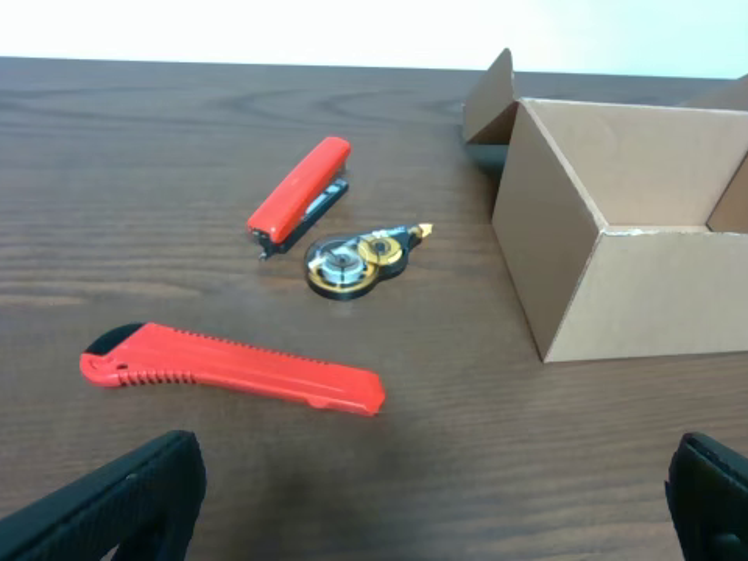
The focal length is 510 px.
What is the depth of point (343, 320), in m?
0.299
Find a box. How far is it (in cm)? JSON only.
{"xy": [697, 240], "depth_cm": 23.8}
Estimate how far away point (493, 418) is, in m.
0.263
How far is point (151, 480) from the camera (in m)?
0.080
